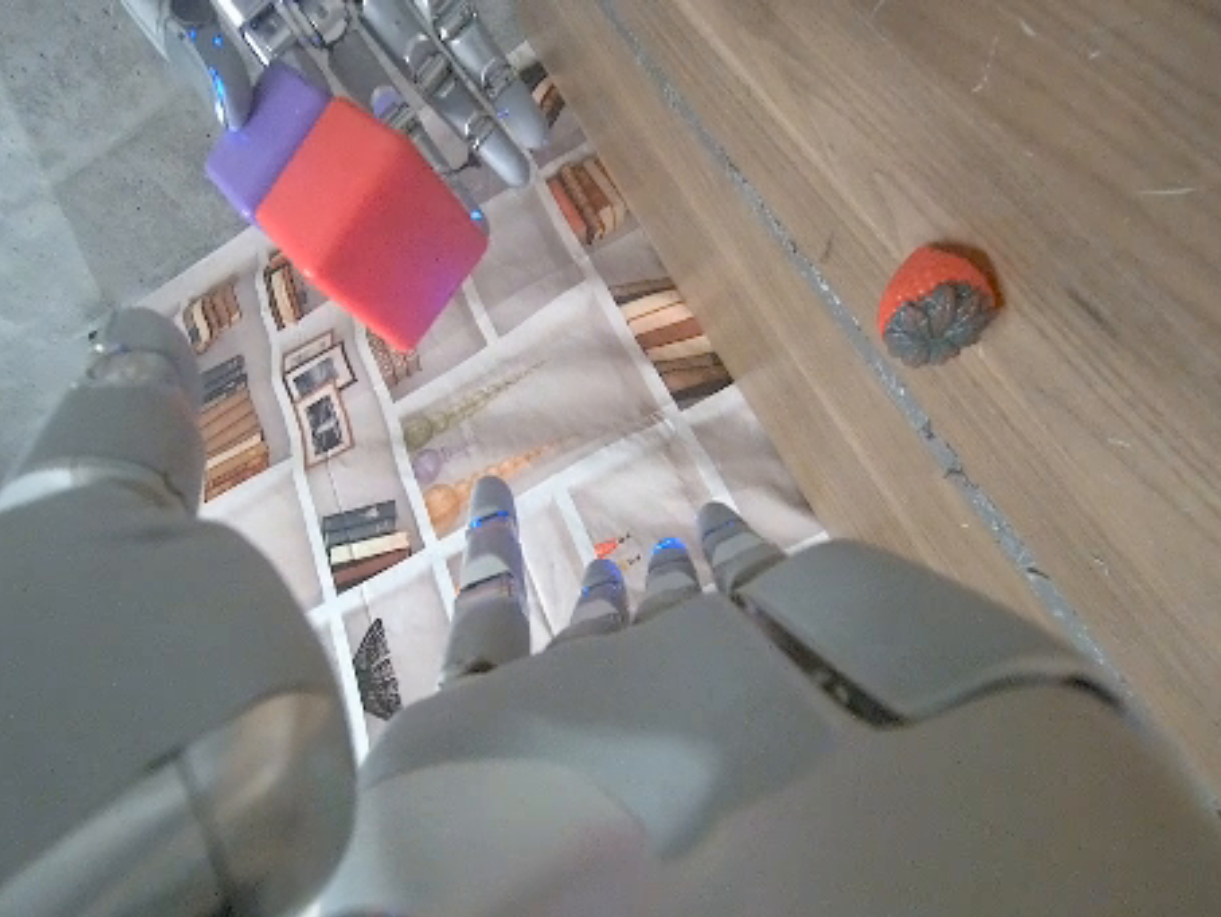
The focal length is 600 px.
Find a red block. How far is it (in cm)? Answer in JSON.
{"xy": [364, 216], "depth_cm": 14.9}
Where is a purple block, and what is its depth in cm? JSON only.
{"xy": [256, 149], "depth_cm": 17.5}
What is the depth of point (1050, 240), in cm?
21.1
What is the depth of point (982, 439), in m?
0.292
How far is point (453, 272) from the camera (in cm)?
16.9
